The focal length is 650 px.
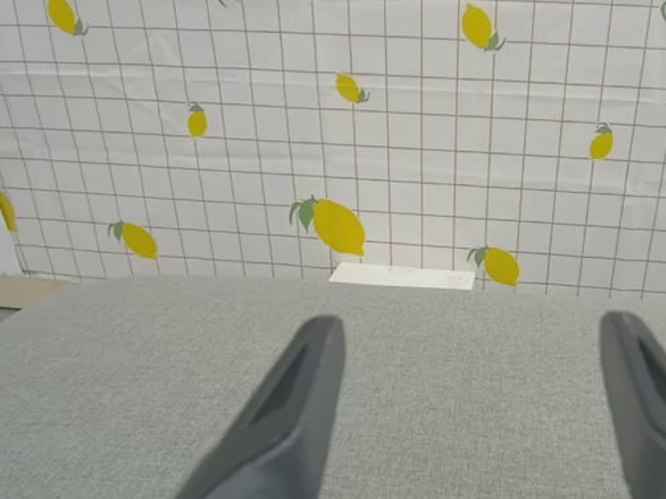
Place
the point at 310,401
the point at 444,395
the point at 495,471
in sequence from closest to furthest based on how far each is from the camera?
the point at 310,401 → the point at 495,471 → the point at 444,395

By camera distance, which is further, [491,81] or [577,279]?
[577,279]

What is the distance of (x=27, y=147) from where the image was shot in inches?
43.76

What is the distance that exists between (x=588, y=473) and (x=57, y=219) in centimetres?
105.7

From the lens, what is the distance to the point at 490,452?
0.29 meters

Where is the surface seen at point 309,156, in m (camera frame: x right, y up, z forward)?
(-0.033, 0.138, 0.982)

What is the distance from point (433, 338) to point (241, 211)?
0.69m

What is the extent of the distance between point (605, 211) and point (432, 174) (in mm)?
258

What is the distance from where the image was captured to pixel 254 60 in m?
0.95

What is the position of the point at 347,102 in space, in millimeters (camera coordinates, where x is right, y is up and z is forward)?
(22, 209, 934)

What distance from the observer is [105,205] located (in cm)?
111.6

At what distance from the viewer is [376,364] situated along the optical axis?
37.3 centimetres

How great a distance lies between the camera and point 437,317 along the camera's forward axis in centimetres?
42.9

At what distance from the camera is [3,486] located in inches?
12.44

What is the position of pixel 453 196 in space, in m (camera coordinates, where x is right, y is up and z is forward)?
(0.177, 0.081, 0.945)

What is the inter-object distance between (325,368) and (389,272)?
92.4cm

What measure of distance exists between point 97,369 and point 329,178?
24.57 inches

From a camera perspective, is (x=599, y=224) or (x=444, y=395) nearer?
(x=444, y=395)

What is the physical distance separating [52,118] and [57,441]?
84.1 cm

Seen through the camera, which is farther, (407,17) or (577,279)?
(577,279)

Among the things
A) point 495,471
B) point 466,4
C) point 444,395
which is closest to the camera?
point 495,471

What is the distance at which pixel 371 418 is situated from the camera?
1.066 ft

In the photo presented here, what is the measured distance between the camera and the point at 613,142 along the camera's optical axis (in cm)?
85.0
